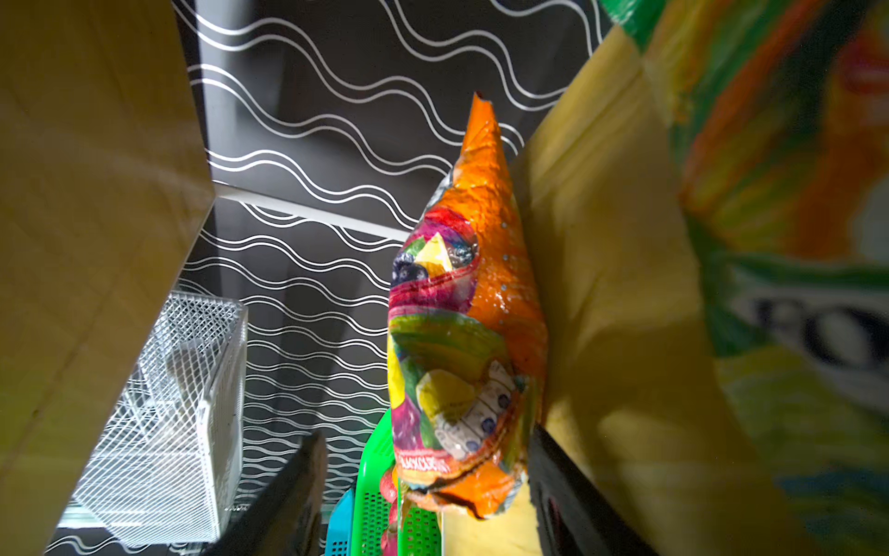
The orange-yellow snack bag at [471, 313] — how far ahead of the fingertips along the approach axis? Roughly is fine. About 3 cm, forward only.
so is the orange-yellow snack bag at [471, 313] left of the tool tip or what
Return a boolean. false
